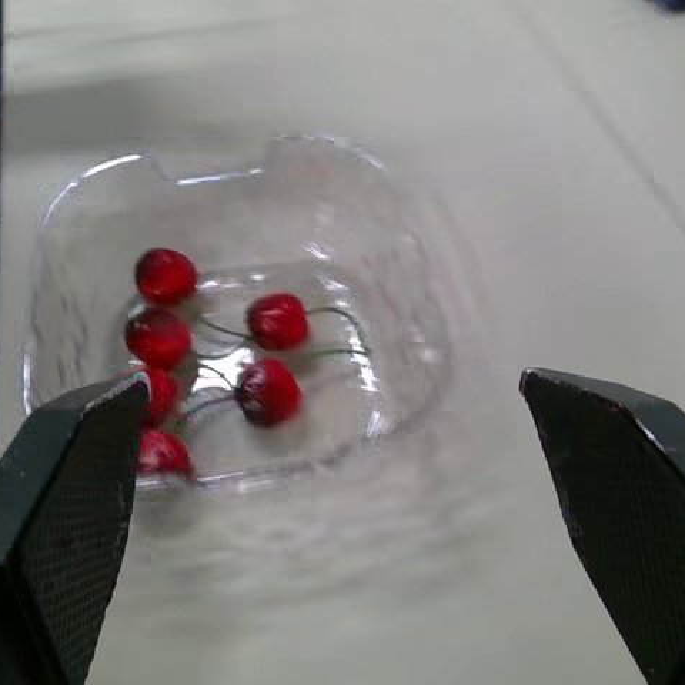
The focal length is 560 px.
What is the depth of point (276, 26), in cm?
42.1
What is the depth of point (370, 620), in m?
0.217
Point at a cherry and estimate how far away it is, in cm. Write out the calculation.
Pixel: (166, 274)
Opposite edges: (134, 277), (196, 277)
Span in pixels = 196 − 134 = 62 px
Physical span ≈ 3.1 cm
Depth = focal length × physical span / span in pixels = 560 × 3.1 / 62 = 28.0 cm
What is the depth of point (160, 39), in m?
0.417
